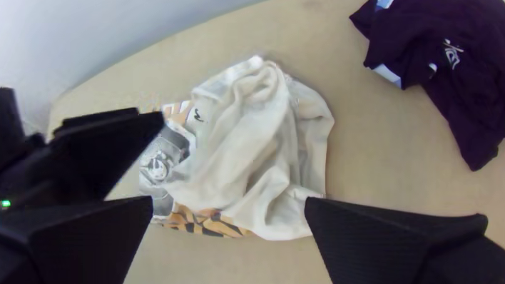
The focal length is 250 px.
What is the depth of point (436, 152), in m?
0.233
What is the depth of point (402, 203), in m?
0.243
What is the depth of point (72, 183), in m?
0.121
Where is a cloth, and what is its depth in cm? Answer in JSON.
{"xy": [257, 189], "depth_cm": 30.6}
